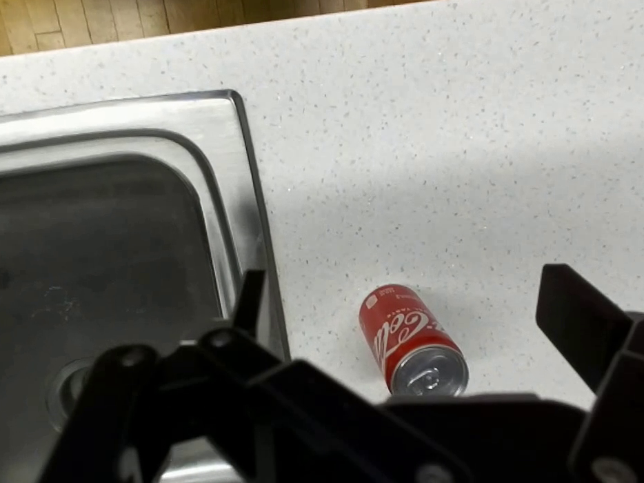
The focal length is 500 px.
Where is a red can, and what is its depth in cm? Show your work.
Position in the image: (408, 331)
Edges: (375, 360), (443, 329)
Apparent size = √((443 − 375)² + (360 − 329)²) = 75 px
Real size ≈ 5.3 cm
Depth = focal length × real size / apparent size = 500 × 5.3 / 75 = 35.3 cm
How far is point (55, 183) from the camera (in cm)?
50.0
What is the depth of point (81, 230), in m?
0.52
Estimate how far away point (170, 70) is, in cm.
36.6
